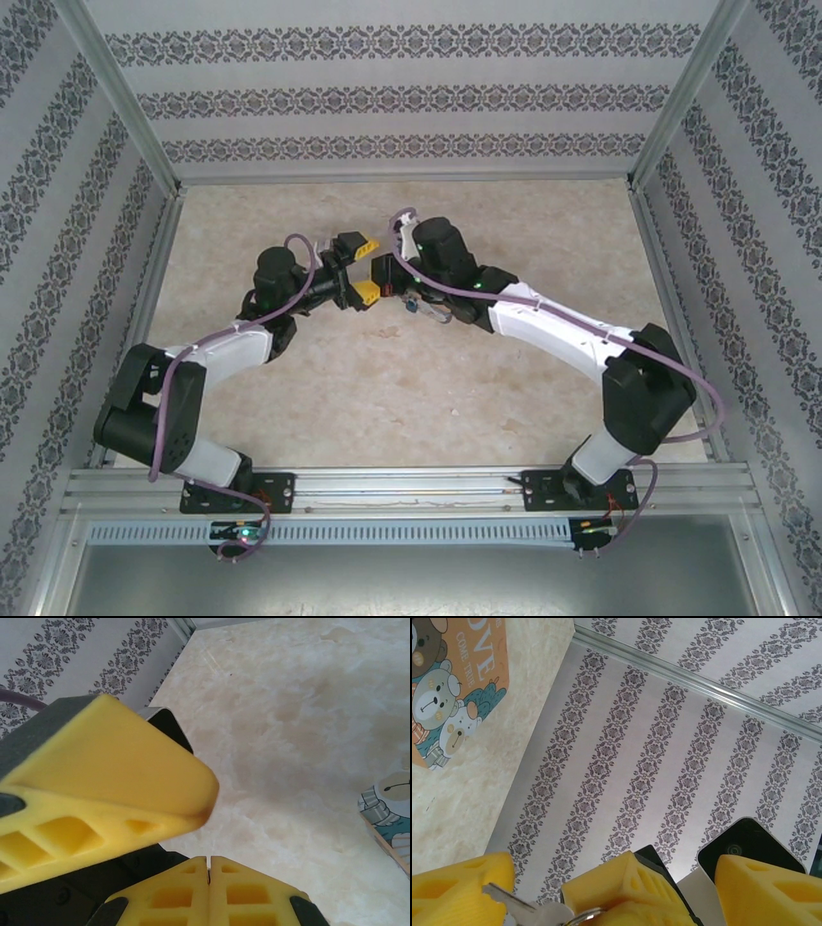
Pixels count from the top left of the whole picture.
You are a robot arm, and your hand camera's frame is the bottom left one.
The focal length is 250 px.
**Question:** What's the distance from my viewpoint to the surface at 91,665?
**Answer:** Roughly 22.1 inches.

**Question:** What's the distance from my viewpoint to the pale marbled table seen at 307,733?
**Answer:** Roughly 13.2 inches.

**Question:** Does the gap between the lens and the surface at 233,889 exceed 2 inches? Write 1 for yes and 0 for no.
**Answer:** 1

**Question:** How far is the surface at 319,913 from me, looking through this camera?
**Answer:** Roughly 2.3 inches.

